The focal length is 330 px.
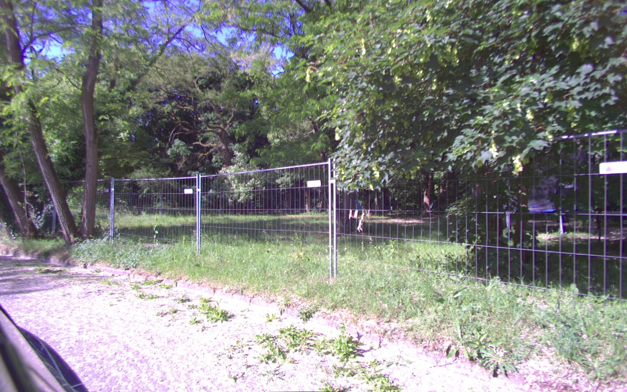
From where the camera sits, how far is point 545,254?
5.26m

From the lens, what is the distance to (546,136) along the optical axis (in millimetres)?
2609

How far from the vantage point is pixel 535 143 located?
8.53 ft

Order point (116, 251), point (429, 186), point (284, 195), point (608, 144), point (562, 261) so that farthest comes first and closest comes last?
point (284, 195)
point (429, 186)
point (116, 251)
point (562, 261)
point (608, 144)

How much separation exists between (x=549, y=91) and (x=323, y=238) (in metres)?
8.32

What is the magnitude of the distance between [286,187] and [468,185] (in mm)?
24920

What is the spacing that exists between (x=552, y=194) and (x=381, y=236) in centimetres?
651

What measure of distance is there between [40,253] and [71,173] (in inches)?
159

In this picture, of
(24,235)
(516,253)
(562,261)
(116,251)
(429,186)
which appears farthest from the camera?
(429,186)

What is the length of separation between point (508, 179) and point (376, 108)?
90.0 inches

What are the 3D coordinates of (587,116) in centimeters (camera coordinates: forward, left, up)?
(310, -265, 73)

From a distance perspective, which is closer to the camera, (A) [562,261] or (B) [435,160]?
(B) [435,160]

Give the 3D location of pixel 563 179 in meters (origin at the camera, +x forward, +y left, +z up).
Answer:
(4.36, -3.41, 0.20)

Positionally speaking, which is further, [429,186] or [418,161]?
[429,186]

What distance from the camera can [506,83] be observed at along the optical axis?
291cm

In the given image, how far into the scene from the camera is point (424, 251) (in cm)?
768

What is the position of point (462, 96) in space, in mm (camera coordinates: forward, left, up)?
(3039, -1434, 889)

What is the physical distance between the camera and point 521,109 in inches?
113

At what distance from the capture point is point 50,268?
7.62 metres

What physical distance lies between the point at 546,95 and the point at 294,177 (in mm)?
23683

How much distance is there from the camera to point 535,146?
2576mm

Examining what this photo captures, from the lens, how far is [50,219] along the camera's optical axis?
37.9ft
